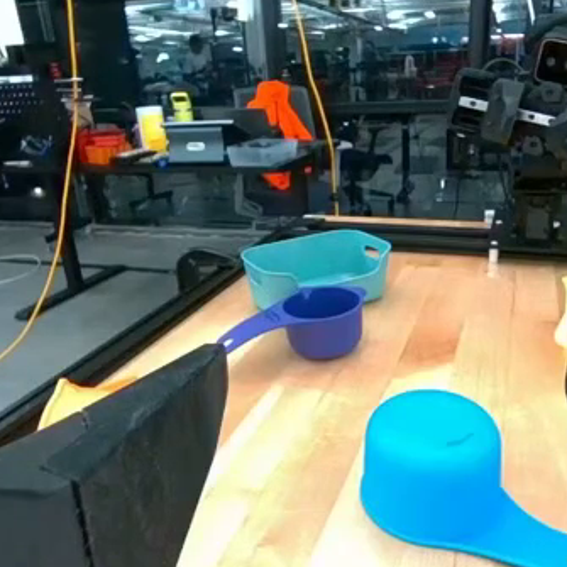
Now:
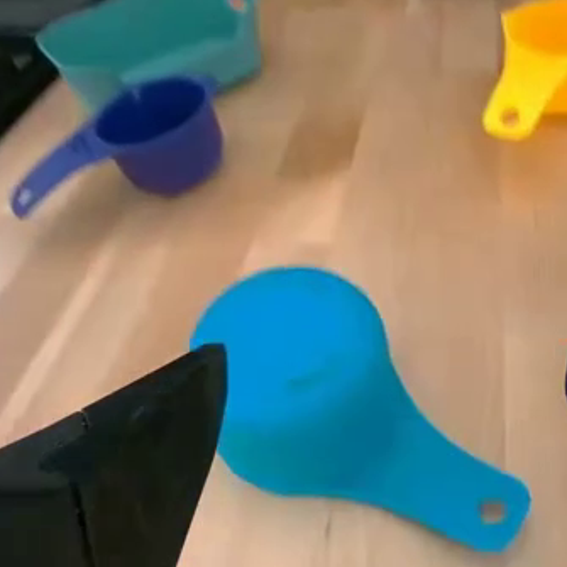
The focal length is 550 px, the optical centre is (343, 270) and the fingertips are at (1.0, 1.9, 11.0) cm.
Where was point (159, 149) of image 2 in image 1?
[328, 325]
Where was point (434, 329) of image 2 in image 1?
[523, 460]
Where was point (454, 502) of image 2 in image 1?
[549, 556]
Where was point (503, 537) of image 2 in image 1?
out of view
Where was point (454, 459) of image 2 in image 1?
[547, 530]
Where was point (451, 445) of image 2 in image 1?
[543, 525]
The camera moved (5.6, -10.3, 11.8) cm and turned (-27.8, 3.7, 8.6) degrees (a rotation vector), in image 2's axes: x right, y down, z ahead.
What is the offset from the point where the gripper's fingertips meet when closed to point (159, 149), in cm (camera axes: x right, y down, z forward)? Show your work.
Same point in image 1: (328, 325)
Lens distortion: small
With the camera's turn undone = (328, 325) rotated by (27.8, -3.7, -8.6) degrees = (277, 52)
Disparity in x = 277 - 159 = 118 px
Pixels from centre = 277 - 343 = -66 px
Depth = (focal length × move right - pixels from centre × move ahead) / disparity = (550 × 5.6 - (-66) × 11.8) / 118 = (3080 - (-778.8)) / 118 = 3858.8 / 118 = 32.7 cm
Right of the camera = (x - centre x) × depth / focal length = (159 - 343) × 32.7 / 550 = -10.9 cm
Down from the camera = (y - centre y) × depth / focal length = (149 - 270) × 32.7 / 550 = -7.2 cm
From the fingertips = (right, down, depth) - fingertips = (-10.9, -7.2, 32.7) - (1.0, 1.9, 11.0) = (-11.9, -9.1, 21.7) cm
Between the fingers? no
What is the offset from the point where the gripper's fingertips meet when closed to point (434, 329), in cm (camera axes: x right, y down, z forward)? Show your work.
Same point in image 1: (523, 460)
Lens distortion: small
With the camera's turn undone = (523, 460) rotated by (27.8, -3.7, -8.6) degrees = (484, 161)
Disparity in y = 161 - 329 = -168 px
Pixels from centre = 161 - 270 = -109 px
Depth = (focal length × move down - pixels from centre × move ahead) / disparity = (550 × (-10.3) - (-109) × 11.8) / (-168) = (-5665 - (-1286.2)) / (-168) = -4378.8 / (-168) = 26.1 cm
Right of the camera = (x - centre x) × depth / focal length = (434 - 343) × 26.1 / 550 = 4.3 cm
Down from the camera = (y - centre y) × depth / focal length = (329 - 270) × 26.1 / 550 = 2.8 cm
From the fingertips = (right, down, depth) - fingertips = (4.3, 2.8, 26.1) - (1.0, 1.9, 11.0) = (3.3, 0.9, 15.1) cm
Between the fingers? no
